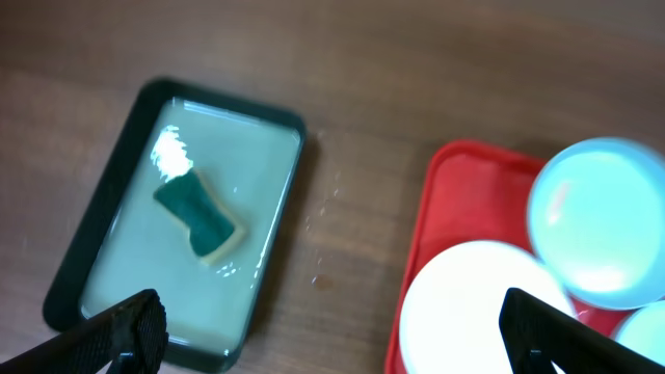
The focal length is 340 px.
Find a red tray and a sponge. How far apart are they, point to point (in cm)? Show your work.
Red tray: pixel (481, 176), depth ≈ 39.6 cm
Sponge: pixel (183, 195), depth ≈ 34.2 cm
Difference across the image ≈ 32.8 cm
Depth difference = 39.6 − 34.2 = 5.4 cm
Total distance = √(difference across the image² + depth difference²) = √(32.8² + 5.4²) = 33.2 cm
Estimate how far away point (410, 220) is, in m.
0.381
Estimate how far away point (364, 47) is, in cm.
43.2
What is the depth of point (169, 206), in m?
0.339
